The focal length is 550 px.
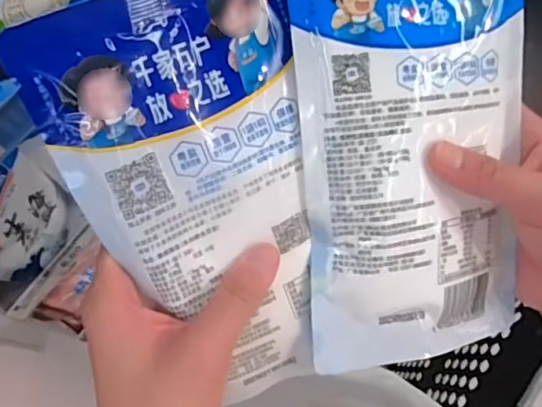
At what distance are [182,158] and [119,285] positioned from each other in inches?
2.39

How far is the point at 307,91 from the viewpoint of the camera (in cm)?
23.0

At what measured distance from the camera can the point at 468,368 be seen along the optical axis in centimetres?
86.6

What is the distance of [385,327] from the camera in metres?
0.268

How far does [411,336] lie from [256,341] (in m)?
0.076

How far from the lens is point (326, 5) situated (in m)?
0.222

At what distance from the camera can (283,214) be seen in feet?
0.805

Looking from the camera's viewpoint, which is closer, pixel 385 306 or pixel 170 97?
pixel 170 97

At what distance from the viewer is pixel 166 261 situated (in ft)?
0.755

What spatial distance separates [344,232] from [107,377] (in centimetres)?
11.7

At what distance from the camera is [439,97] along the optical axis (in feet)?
0.788

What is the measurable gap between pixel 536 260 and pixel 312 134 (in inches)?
4.82

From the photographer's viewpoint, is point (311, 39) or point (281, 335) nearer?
point (311, 39)

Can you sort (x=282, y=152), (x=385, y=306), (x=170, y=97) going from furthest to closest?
(x=385, y=306), (x=282, y=152), (x=170, y=97)

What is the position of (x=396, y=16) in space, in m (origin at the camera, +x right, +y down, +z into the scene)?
(0.053, -0.079, 0.229)

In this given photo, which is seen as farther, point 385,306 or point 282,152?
point 385,306

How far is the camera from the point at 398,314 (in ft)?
0.882

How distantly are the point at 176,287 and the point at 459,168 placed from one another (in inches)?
5.21

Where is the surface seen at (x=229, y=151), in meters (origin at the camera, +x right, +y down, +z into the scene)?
(-0.017, -0.022, 0.228)

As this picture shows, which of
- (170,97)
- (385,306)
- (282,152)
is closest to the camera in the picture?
(170,97)

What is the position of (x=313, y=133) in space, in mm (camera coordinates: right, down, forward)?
(18, -30, 235)

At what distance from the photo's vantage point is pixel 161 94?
0.702ft
